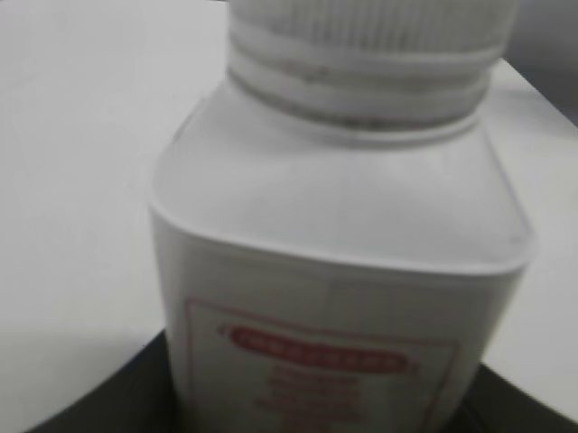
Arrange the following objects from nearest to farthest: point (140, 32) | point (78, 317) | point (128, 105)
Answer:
point (78, 317), point (128, 105), point (140, 32)

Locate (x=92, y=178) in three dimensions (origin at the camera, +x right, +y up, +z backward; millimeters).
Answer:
(-97, 12, -221)

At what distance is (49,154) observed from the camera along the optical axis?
0.764 feet

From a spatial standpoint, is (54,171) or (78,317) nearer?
(78,317)

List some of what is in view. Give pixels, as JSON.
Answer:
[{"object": "bottle", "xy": [343, 253]}, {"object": "cap", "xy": [371, 45]}]

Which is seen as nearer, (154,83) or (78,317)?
(78,317)

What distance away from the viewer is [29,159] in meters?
0.228

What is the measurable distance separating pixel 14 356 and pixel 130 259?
0.052 metres

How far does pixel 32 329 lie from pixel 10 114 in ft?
0.559

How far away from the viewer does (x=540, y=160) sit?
11.27 inches

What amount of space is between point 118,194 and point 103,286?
0.201 feet

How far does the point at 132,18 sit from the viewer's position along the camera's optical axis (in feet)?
1.475

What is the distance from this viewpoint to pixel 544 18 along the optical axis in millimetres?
527

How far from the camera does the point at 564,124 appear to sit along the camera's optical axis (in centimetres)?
33.7

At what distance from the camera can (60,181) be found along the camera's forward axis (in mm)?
215

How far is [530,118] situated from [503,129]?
0.123ft

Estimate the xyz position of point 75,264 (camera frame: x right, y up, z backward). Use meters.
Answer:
(-0.081, -0.024, -0.170)

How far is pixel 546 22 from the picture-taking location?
1.735 ft
